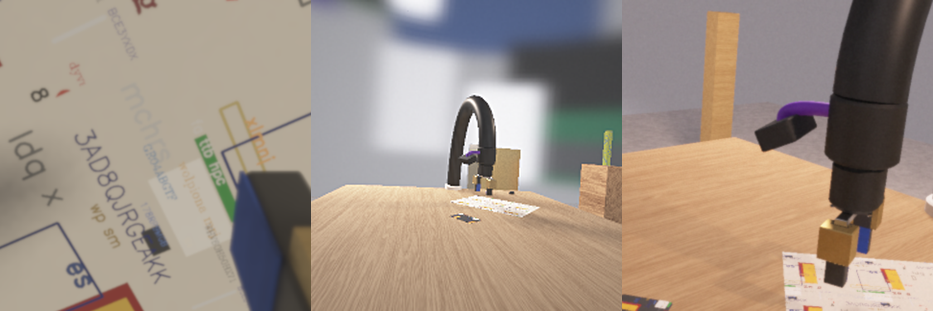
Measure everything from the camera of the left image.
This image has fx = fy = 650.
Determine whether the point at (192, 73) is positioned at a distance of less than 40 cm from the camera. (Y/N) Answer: Y
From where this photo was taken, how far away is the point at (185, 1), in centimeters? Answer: ~16.5 cm
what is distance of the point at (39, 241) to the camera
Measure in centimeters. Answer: ~19.2 cm
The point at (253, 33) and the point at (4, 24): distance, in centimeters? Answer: ~6.4 cm
